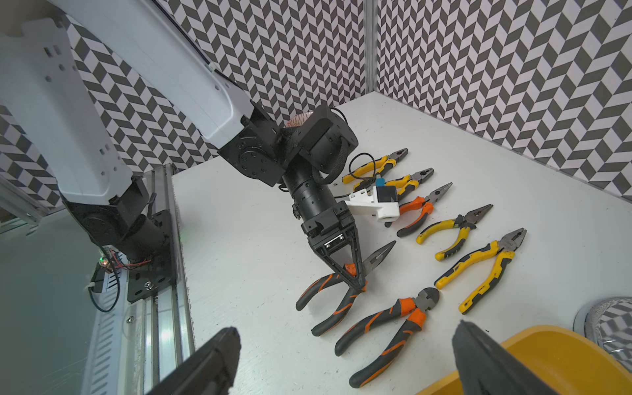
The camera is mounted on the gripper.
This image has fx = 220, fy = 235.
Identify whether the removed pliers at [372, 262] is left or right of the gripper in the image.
right

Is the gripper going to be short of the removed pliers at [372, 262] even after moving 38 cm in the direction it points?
no

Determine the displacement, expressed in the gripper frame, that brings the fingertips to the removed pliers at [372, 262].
right 5.9 cm, down 12.7 cm, forward 19.4 cm

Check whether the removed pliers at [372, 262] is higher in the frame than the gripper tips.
yes

